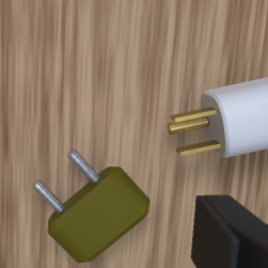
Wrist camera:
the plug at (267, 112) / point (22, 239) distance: 11 cm
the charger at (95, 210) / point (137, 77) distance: 6 cm
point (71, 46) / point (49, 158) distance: 5 cm
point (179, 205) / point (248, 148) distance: 4 cm
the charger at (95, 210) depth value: 18 cm
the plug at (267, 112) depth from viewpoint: 17 cm
